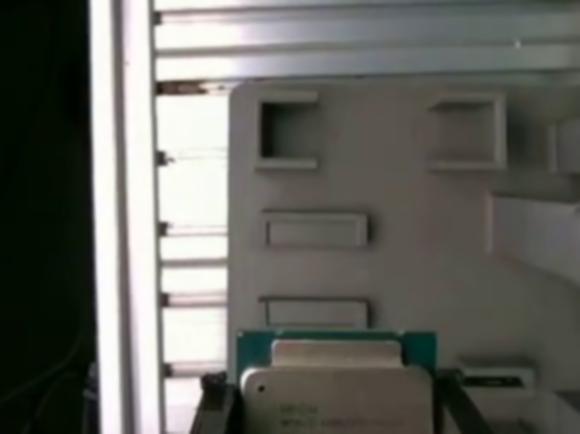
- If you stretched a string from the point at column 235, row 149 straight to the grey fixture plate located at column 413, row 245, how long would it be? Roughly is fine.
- Approximately 11 centimeters.
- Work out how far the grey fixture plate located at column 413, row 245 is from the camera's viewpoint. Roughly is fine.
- Its depth is about 38 centimeters.
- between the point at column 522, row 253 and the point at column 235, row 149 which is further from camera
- That's the point at column 235, row 149.
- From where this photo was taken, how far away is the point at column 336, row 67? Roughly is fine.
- Roughly 38 centimeters from the viewpoint.
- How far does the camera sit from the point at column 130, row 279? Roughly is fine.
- I'd estimate 39 centimeters.
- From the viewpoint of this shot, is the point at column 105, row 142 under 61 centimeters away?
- yes
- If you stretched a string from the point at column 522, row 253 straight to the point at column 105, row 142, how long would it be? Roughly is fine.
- 23 centimeters or so.
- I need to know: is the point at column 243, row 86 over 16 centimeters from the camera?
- yes
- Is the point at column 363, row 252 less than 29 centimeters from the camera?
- no
